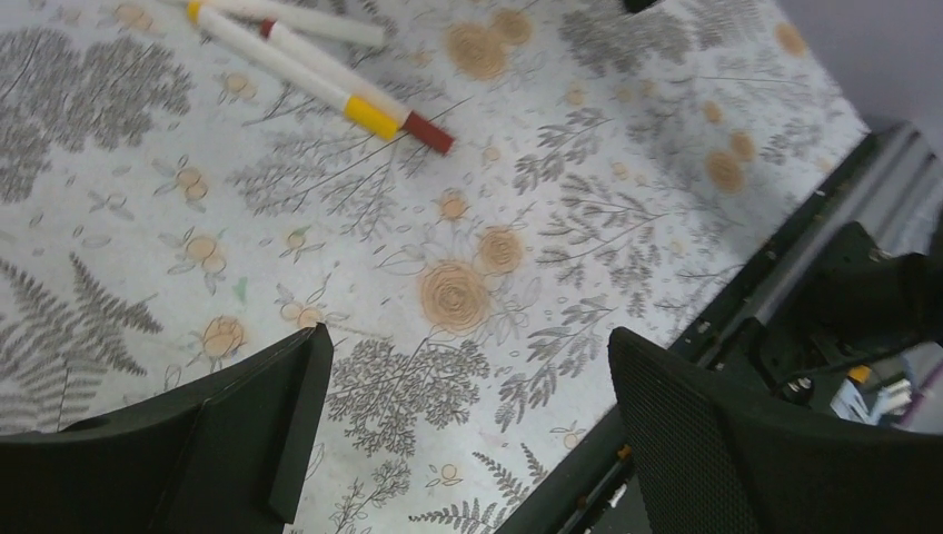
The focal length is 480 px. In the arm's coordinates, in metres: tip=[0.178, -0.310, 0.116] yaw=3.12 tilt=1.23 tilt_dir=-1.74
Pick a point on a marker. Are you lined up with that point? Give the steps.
Marker: pixel (283, 38)
Where the gripper would land if lowered straight down: (389, 372)
Offset right in the image: about -0.074 m
Offset up in the image: about 0.177 m
Image right, in the arm's axes = (cos(yaw), sin(yaw)) = (cos(3.12), sin(3.12)) = (-1.000, 0.022)
Image up, in the arm's axes = (-sin(yaw), cos(yaw)) = (-0.022, -1.000)
Move = offset right * image right + offset up * image up = -0.074 * (-1.000, 0.022) + 0.177 * (-0.022, -1.000) = (0.070, -0.179) m
Goal = tip + move = (0.178, -0.310) + (0.070, -0.179) = (0.248, -0.489) m
Length of the move = sqrt(0.070^2 + (-0.179)^2) = 0.192 m
Lined up (within 0.02 m)? 0.192 >= 0.02, so no
